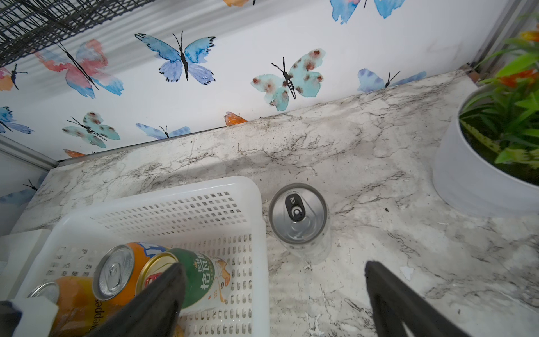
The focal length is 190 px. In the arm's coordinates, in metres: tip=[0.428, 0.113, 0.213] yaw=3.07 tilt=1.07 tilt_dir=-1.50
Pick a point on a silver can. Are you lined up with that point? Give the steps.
Silver can: at (297, 216)
Where the gripper would land if lowered vertically: (309, 292)
Offset right in the picture ≈ 0.009 m (measured in the arm's xy plane; from this camera angle, the point appears left of the landing spot)
Offset up in the picture ≈ 0.049 m
Picture right, in the arm's axes = (cos(yaw), sin(yaw)) = (cos(3.07), sin(3.07)) = (-0.997, 0.072)
Picture up, in the arm's axes = (-sin(yaw), cos(yaw)) = (-0.072, -0.997)
Move = offset right * picture right + offset up * picture up = 0.009 * (-0.997, 0.072) + 0.049 * (-0.072, -0.997) = (-0.013, -0.048) m
Goal = tip + move = (0.428, 0.113) + (-0.013, -0.048) = (0.415, 0.065) m
Length of the move = sqrt((-0.013)^2 + (-0.048)^2) = 0.050 m
Lined up (within 0.02 m)? 0.050 >= 0.02, so no
